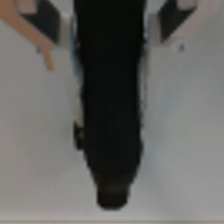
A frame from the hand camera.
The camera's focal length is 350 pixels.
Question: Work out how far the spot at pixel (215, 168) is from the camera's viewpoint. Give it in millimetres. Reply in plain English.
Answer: 290 mm or so.

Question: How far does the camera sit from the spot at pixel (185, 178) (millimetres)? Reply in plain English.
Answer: Looks like 296 mm.

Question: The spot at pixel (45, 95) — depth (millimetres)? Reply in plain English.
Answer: It's roughly 252 mm from the lens.

